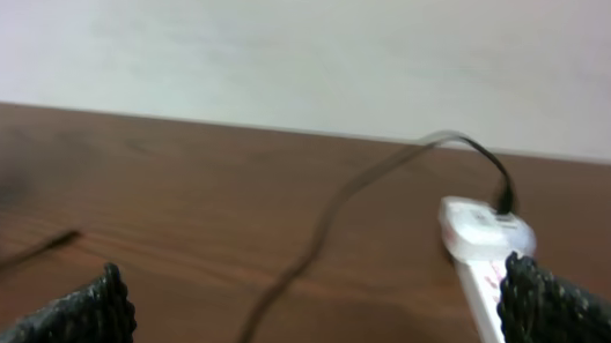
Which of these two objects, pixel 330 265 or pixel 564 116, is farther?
pixel 564 116

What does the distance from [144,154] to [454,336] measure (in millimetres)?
454

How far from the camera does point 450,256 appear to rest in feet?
1.23

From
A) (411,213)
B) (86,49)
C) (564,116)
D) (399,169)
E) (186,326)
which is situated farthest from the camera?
(86,49)

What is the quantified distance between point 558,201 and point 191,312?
45.4 centimetres

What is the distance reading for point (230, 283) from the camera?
1.096 ft

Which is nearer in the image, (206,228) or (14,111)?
(206,228)

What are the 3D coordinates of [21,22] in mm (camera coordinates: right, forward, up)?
(-457, 599, 240)

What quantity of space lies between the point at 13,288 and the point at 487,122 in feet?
2.06

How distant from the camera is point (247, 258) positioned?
0.36 metres

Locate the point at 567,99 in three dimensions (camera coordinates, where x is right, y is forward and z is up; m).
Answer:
(0.395, 0.557, 0.108)

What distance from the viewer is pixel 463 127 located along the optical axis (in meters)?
0.60

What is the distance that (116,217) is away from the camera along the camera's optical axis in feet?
1.34

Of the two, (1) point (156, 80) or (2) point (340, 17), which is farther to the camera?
(1) point (156, 80)

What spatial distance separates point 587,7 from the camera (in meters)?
0.50

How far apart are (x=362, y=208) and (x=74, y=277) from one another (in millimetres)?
298

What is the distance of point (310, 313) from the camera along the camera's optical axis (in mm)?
310

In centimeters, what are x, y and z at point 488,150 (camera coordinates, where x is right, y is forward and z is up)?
(29.5, 59.8, 3.3)

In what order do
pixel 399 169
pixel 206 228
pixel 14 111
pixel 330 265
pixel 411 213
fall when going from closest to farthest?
1. pixel 330 265
2. pixel 206 228
3. pixel 411 213
4. pixel 399 169
5. pixel 14 111

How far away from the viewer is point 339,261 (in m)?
0.36

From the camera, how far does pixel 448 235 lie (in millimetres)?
356

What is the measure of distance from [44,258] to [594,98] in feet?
2.39

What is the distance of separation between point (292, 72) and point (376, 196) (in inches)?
9.60
